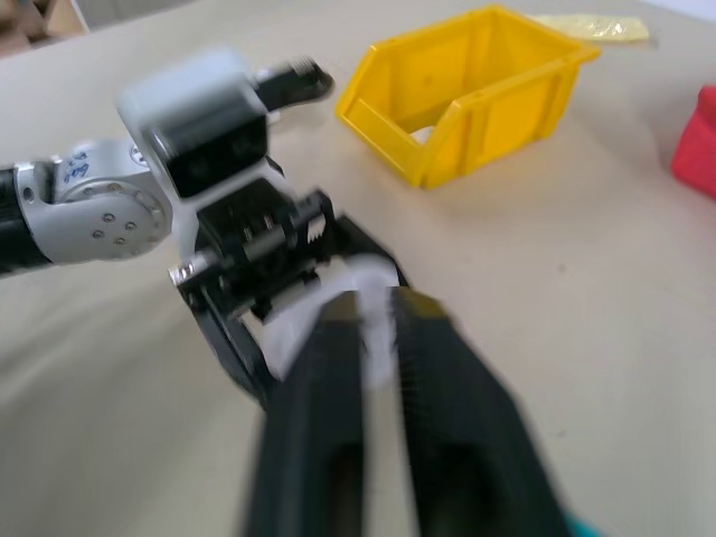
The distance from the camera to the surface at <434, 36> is 39.3 cm.
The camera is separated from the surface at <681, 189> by 33.4 cm.
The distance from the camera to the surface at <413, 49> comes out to 38.9 cm.
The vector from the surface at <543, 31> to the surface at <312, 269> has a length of 32.8 cm.
